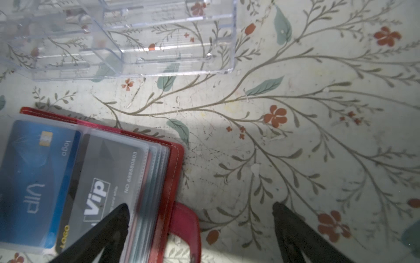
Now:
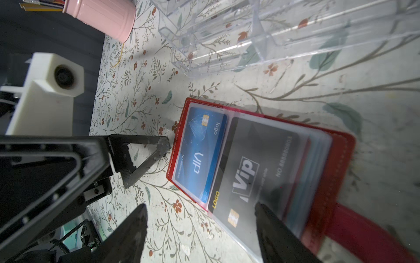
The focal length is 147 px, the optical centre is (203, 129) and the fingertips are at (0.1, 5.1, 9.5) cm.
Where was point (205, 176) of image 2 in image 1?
[51, 211]
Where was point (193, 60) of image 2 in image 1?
[40, 58]
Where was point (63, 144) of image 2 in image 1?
out of view
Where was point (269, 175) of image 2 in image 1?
[119, 193]
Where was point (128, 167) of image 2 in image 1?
out of view
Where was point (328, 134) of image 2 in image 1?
[167, 146]
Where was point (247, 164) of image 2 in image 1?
[99, 186]
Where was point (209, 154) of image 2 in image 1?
[55, 182]
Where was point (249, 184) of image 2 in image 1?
[101, 207]
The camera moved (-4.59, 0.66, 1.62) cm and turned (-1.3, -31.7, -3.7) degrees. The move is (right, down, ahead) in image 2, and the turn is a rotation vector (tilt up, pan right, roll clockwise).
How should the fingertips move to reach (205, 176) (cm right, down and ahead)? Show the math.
In image 1: (51, 211)
Lens distortion: small
Without the rotation = (51, 211) rotated by (1.3, 31.7, 3.7) degrees = (163, 179)
Disparity in x = 163 − 205 = -42 px
Pixels from centre = 163 − 203 = -40 px
Depth = (focal length × move right − pixels from centre × move ahead) / disparity = (147 × (-4.59) − (-40) × 1.62) / (-42) = (-674.73 − (-64.8)) / (-42) = -609.93 / (-42) = 14.5 cm
Right of the camera ≈ 0.2 cm
Down from the camera ≈ 4.3 cm
Offset = (right, down, depth) − fingertips = (0.2, 4.3, 14.5) − (0.1, 5.1, 9.5) = (0.1, -0.8, 5.0) cm
Between the fingers? no
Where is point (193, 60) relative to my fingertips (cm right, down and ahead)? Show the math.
In image 1: (40, 58)
Lens distortion: small
Without the rotation = (40, 58) rotated by (1.3, 31.7, 3.7) degrees = (163, 71)
Disparity in x = 163 − 193 = -30 px
Pixels from centre = 163 − 203 = -40 px
Depth = (focal length × move right − pixels from centre × move ahead) / disparity = (147 × (-4.59) − (-40) × 1.62) / (-30) = (-674.73 − (-64.8)) / (-30) = -609.93 / (-30) = 20.3 cm
Right of the camera ≈ -1.3 cm
Down from the camera ≈ -8.9 cm
Offset = (right, down, depth) − fingertips = (-1.3, -8.9, 20.3) − (0.1, 5.1, 9.5) = (-1.4, -14.0, 10.8) cm
Between the fingers? no
